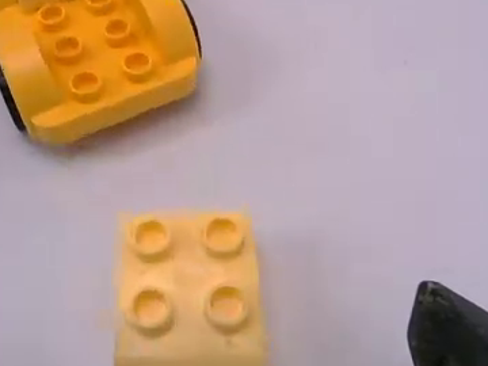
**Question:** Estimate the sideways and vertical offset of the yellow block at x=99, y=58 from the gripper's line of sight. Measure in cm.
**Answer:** Left 2.5cm; up 1.9cm

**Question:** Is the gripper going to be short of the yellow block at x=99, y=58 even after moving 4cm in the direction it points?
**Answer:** Yes

